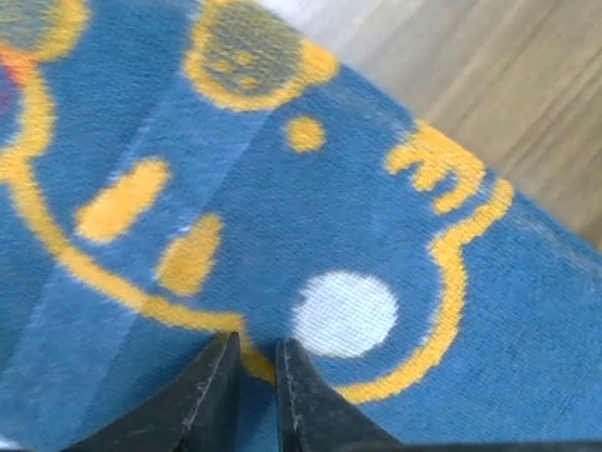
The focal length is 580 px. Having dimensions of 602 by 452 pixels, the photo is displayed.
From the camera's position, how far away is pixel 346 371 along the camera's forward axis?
0.521 feet

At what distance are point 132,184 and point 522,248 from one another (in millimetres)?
110

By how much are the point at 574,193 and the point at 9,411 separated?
0.169 m

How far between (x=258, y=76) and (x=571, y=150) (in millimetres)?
95

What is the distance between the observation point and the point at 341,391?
6.24 inches

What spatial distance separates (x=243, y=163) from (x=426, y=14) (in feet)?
0.207

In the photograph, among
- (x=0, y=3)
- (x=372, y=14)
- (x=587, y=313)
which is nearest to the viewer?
(x=0, y=3)

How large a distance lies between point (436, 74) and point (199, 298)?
8.7 cm

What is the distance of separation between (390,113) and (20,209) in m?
0.097

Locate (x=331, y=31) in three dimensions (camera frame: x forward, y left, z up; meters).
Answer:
(0.153, -0.008, 0.049)

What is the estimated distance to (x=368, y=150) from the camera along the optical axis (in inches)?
6.12

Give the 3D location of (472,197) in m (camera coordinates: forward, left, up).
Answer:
(0.166, -0.048, 0.008)

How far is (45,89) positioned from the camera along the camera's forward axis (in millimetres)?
135

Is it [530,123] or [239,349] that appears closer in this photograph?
[239,349]

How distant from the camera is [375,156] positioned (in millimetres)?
156

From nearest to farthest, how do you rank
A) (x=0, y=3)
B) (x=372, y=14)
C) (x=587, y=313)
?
(x=0, y=3)
(x=372, y=14)
(x=587, y=313)

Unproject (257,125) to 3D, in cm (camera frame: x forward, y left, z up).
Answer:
(14.8, 1.1, 2.5)

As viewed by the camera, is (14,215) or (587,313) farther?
(587,313)

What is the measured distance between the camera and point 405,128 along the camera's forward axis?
0.160 m

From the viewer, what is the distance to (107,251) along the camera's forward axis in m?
0.142

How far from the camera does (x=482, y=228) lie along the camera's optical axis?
16.6cm

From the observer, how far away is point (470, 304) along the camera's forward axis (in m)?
0.167

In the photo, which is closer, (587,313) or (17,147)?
(17,147)
